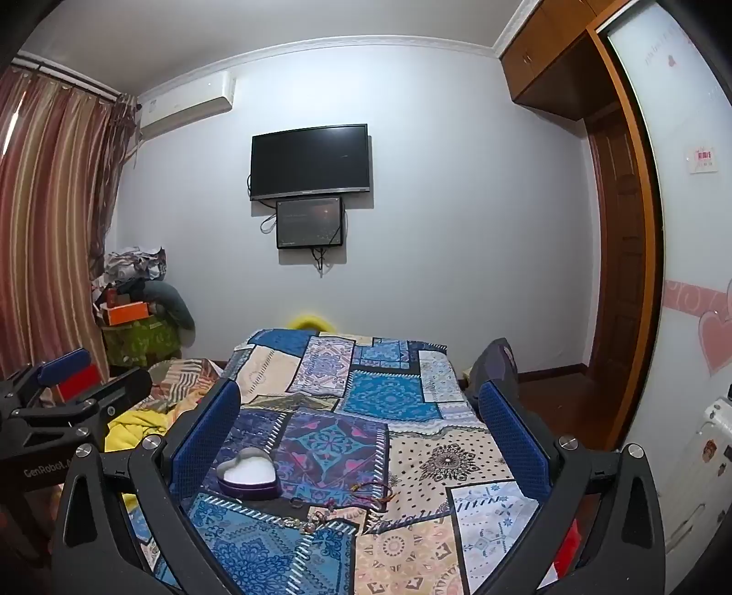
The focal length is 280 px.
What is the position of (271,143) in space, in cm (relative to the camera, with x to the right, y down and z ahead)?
(-52.0, -96.8, 147.4)

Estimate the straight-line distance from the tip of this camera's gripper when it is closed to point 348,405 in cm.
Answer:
60.1

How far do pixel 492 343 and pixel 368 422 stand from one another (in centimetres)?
136.5

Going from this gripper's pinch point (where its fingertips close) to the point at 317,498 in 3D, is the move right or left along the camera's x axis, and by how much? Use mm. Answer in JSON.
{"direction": "left", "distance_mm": 61}

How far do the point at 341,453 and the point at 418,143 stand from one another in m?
1.683

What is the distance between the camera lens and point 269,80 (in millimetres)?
1450

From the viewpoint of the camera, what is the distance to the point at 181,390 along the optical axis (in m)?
0.974

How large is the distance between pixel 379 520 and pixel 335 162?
1630 mm

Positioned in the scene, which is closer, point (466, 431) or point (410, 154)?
point (466, 431)

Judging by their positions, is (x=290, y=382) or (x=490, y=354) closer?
(x=290, y=382)

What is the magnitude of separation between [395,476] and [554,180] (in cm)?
205.8

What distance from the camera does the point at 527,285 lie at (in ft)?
5.334

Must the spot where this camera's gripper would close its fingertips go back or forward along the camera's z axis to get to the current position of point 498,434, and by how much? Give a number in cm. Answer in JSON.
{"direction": "back", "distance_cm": 3.7}

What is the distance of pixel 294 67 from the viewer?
1.425 meters

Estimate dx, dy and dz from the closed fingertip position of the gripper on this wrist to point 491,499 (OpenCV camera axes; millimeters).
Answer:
(168, 211, 132)

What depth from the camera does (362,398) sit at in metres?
0.752

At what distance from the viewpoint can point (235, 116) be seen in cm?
150.7

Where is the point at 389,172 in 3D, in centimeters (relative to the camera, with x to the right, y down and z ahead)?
(18.9, -77.1, 154.9)

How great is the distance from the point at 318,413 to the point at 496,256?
151.1 centimetres

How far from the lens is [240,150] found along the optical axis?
5.091 feet

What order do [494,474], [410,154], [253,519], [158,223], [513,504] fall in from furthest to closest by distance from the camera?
1. [158,223]
2. [410,154]
3. [494,474]
4. [253,519]
5. [513,504]

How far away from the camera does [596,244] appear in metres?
1.505

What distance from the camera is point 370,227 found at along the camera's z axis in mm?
1613

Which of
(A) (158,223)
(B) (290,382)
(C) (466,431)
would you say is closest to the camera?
(C) (466,431)

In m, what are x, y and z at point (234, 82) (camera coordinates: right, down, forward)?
(-0.890, -1.601, 1.444)

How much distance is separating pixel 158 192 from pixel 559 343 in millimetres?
3189

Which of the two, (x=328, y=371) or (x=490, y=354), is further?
(x=490, y=354)
